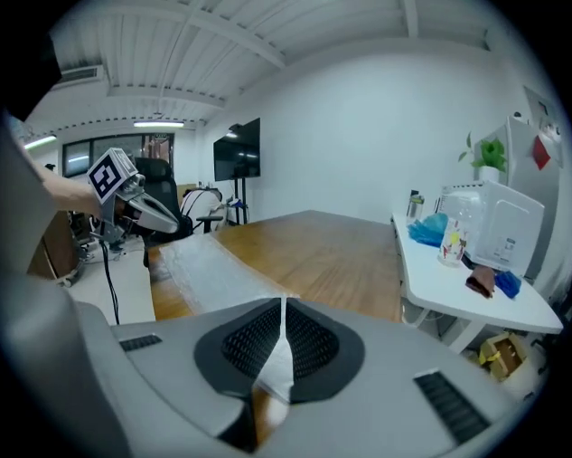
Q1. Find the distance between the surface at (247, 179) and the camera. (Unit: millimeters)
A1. 2143 mm.

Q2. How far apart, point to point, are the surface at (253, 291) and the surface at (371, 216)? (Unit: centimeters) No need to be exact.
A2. That's roughly 127 cm.

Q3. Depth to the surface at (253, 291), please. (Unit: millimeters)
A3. It's roughly 227 mm from the lens.

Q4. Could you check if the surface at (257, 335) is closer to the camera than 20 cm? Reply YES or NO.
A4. YES

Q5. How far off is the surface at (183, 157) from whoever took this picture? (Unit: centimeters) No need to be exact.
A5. Close to 299 cm.

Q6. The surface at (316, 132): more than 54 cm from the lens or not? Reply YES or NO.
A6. YES

